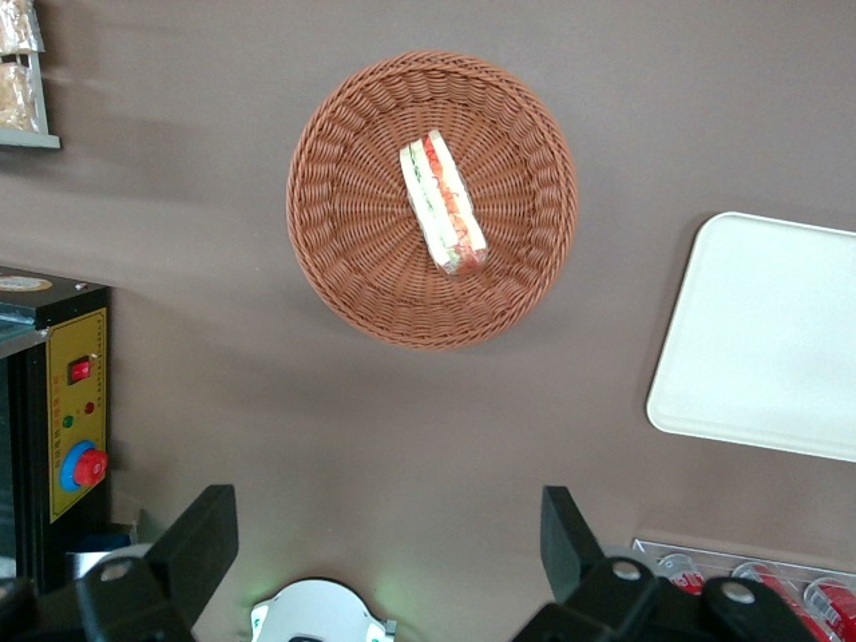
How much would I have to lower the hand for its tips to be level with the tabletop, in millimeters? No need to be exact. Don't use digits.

Four hundred forty-four millimetres

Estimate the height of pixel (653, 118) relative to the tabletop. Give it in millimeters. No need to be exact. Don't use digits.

Zero millimetres

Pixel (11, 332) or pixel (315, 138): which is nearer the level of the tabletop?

Pixel (315, 138)

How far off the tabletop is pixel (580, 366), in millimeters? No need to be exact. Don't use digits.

Zero millimetres

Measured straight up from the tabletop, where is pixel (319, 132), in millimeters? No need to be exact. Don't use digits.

Fifty millimetres

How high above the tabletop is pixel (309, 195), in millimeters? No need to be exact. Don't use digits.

Thirty-eight millimetres

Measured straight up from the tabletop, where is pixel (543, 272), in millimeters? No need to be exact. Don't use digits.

Fifty-six millimetres

